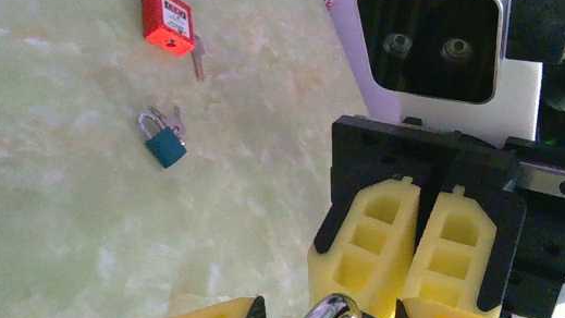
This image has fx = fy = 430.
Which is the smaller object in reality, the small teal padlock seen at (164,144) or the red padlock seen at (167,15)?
The small teal padlock
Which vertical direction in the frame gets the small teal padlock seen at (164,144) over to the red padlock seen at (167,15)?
Up
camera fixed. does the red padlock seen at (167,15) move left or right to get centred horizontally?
Right
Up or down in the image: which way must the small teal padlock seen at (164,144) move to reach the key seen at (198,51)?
Up
